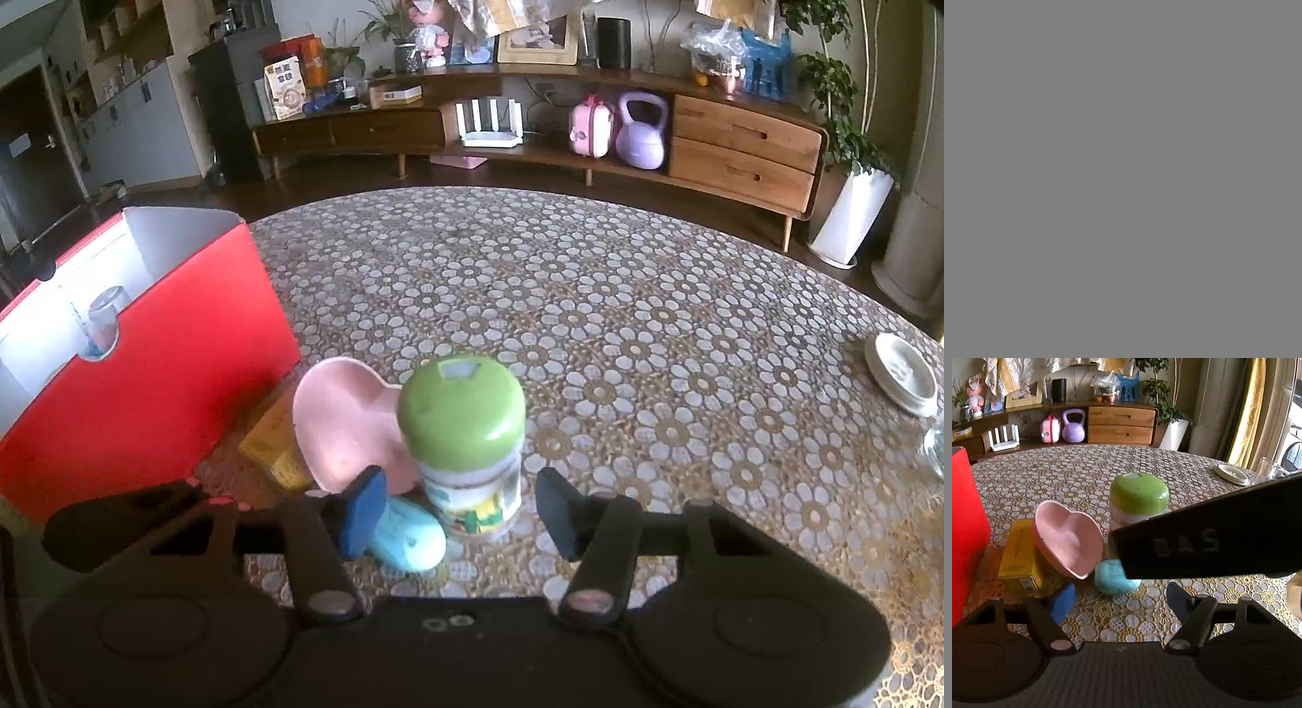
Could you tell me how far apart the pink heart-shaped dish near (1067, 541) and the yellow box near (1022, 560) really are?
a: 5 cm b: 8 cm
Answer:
a
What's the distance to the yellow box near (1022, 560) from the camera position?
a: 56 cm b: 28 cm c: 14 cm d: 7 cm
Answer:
c
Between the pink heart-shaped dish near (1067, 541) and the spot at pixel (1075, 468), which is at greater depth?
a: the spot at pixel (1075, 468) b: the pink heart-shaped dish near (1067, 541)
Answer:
a
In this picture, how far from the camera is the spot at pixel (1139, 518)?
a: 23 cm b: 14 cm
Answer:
b
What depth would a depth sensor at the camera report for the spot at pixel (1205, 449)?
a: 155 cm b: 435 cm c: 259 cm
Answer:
a
